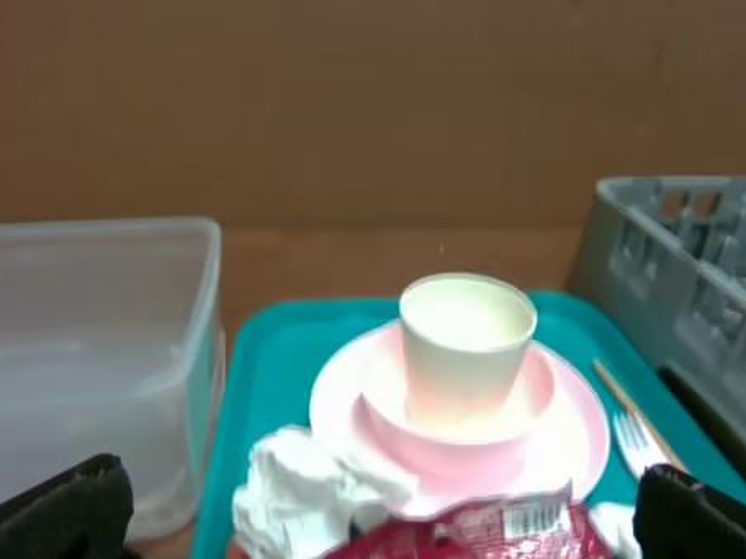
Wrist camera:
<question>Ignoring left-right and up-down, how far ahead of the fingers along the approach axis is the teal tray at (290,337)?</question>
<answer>~304 mm</answer>
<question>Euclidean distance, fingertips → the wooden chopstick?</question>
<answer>~331 mm</answer>
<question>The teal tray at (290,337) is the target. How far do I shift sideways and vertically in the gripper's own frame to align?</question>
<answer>left by 77 mm, down by 149 mm</answer>
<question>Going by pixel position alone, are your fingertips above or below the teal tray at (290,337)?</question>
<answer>below</answer>
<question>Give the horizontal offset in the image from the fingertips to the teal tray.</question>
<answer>left by 77 mm</answer>
